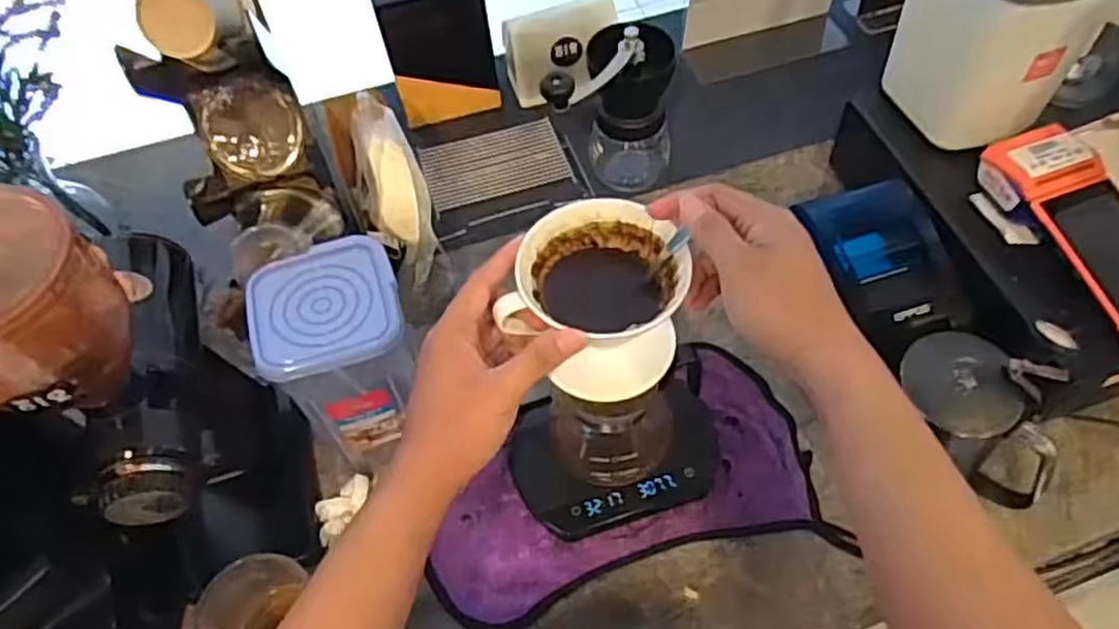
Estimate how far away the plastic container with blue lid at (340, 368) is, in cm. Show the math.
Opposite edges: (358, 235), (359, 472)
Real size ≈ 18.8 cm
Size in pixels = sqrt((359 - 358)^2 + (472 - 235)^2) = 237 px
Focal length ≈ 750 px
Depth = focal length * real size / size in pixels = 750 * 18.8 / 237 = 59.5 cm
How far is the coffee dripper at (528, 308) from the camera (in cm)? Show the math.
Opposite edges: (513, 273), (692, 273)
Real size ≈ 12.5 cm
Size in pixels = 692 - 513 = 179 px
Depth = focal length * real size / size in pixels = 750 * 12.5 / 179 = 52.4 cm
